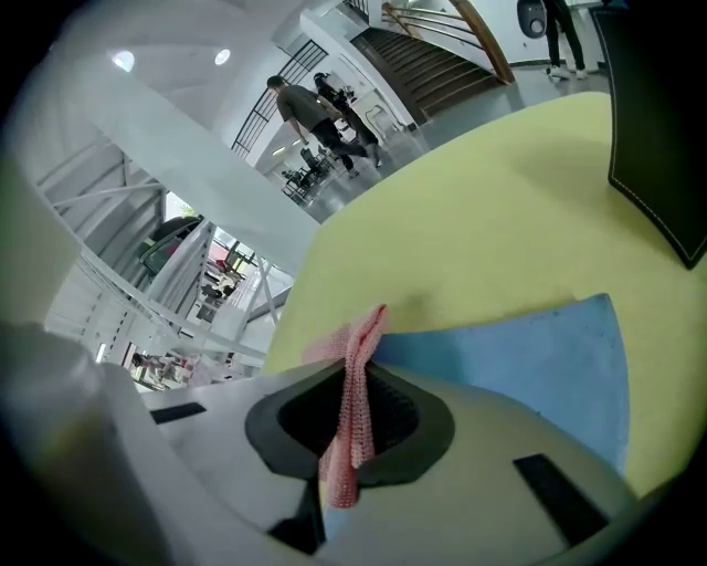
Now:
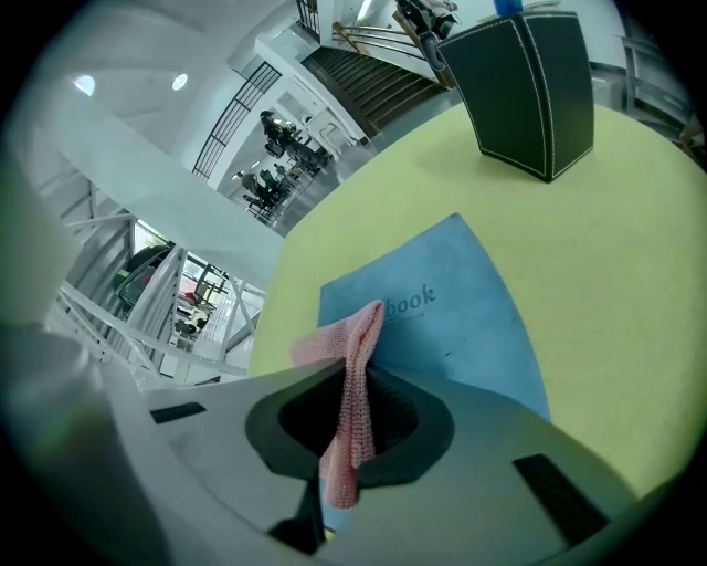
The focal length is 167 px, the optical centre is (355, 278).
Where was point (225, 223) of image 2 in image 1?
[258, 201]
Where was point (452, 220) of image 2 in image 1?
[595, 303]
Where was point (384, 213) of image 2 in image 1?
[471, 235]
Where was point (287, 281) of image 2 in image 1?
[316, 288]
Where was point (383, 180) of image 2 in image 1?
[462, 180]
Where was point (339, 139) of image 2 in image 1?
[385, 123]
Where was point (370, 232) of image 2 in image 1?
[446, 260]
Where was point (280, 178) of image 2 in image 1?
[320, 158]
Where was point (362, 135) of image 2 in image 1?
[411, 121]
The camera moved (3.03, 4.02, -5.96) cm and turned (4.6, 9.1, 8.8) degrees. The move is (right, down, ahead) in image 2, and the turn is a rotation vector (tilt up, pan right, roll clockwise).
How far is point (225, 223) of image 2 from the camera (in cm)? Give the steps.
In image 1: (258, 201)
Lens distortion: too large to triangulate
Estimated depth ≈ 65.0 cm
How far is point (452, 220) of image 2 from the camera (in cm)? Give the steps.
In image 1: (595, 303)
Lens distortion: too large to triangulate
Estimated depth ≈ 10.8 cm
